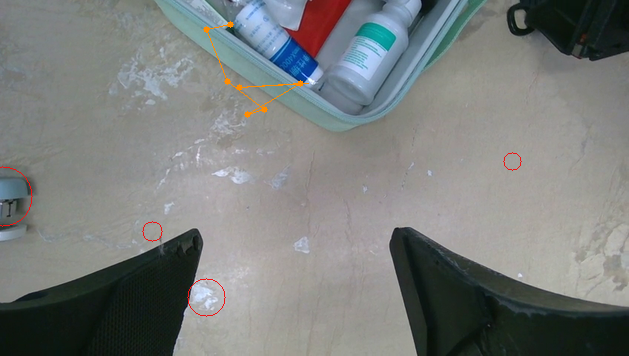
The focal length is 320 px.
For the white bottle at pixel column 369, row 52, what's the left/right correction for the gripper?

49 millimeters right.

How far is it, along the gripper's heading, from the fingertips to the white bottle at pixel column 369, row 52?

About 171 millimeters.

